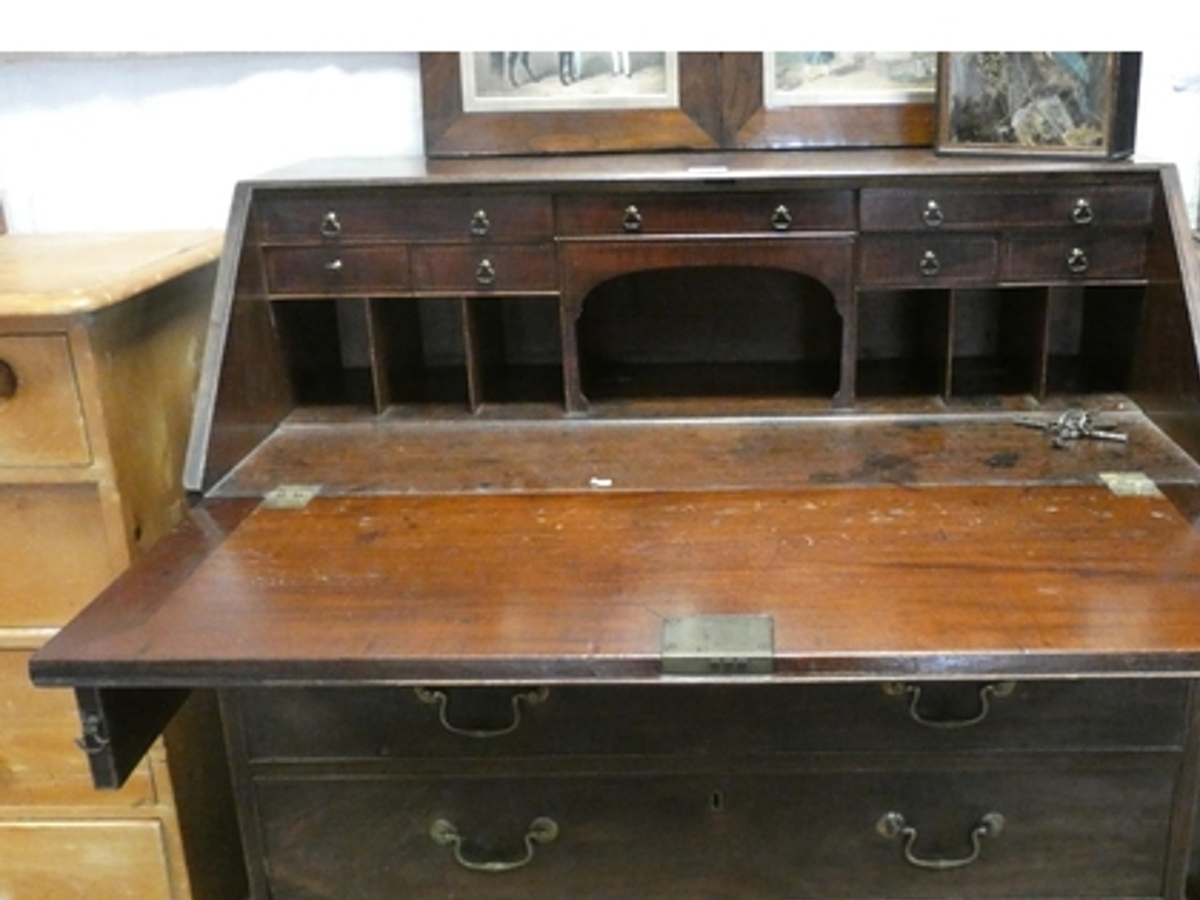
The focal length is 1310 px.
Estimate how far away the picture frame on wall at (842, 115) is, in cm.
190.6
